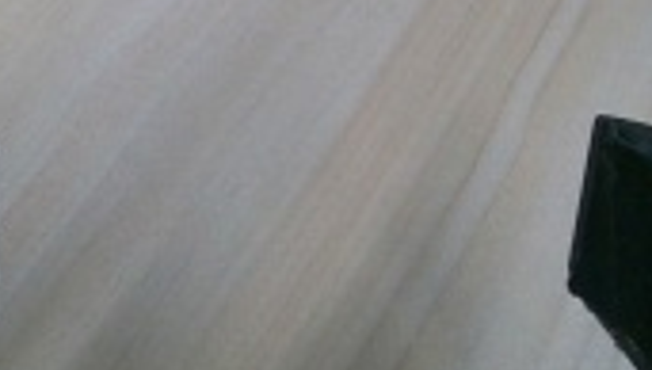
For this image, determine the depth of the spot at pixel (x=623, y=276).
9.4 centimetres
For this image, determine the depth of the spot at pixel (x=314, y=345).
13.8 centimetres
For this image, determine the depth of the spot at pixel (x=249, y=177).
14.7 centimetres
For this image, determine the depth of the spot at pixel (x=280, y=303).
14.0 centimetres
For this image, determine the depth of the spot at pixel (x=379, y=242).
14.6 centimetres
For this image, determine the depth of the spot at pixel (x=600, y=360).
14.5 centimetres
